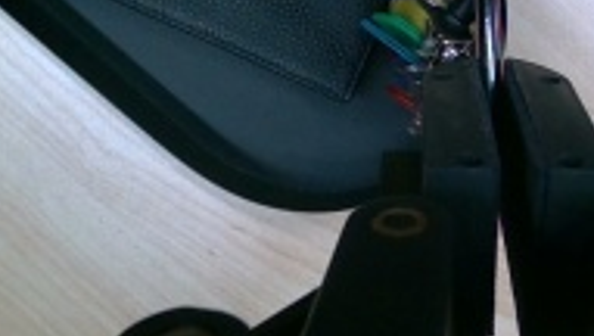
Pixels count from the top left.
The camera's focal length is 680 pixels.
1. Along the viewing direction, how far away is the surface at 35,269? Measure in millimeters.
330 millimeters
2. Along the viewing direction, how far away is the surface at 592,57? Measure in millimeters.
282 millimeters
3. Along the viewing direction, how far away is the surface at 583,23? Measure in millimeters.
280 millimeters
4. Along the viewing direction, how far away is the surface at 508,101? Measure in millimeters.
97 millimeters
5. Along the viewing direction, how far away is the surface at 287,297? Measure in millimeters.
319 millimeters
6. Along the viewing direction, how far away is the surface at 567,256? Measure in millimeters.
77 millimeters
